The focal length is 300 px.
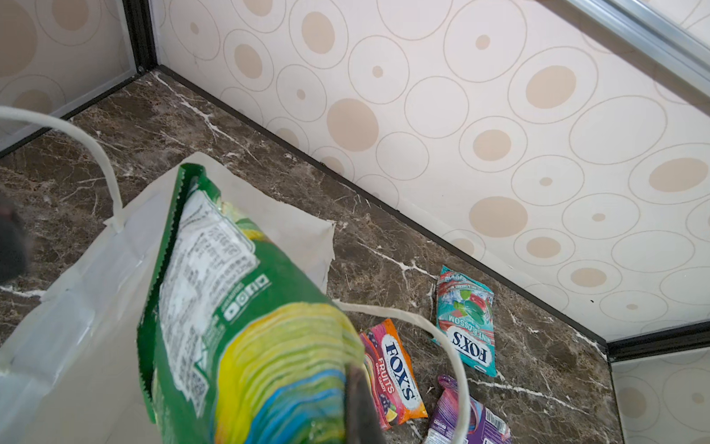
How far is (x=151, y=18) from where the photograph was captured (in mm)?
550

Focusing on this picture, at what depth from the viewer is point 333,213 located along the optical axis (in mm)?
576

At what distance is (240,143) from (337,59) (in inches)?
9.24

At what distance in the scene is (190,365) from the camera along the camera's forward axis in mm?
97

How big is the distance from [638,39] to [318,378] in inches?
18.34

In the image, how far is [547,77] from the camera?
0.416m

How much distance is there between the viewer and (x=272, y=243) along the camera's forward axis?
110mm

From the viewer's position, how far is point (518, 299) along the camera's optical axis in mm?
655

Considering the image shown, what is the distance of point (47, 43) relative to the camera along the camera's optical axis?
442 millimetres

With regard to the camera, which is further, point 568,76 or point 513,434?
point 513,434

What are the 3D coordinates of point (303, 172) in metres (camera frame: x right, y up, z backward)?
(-0.105, 0.093, -0.596)

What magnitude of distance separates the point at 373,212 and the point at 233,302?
1.747ft

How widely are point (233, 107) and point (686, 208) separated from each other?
2.658 feet

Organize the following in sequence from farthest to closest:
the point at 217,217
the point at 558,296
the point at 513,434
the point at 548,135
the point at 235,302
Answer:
the point at 558,296 > the point at 513,434 > the point at 548,135 > the point at 217,217 > the point at 235,302

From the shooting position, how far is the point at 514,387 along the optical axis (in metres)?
0.543

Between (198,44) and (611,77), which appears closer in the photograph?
(611,77)

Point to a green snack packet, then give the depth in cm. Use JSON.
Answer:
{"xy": [242, 322], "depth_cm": 8.8}

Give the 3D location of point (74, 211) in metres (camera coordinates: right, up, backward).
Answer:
(-0.392, 0.014, -0.405)
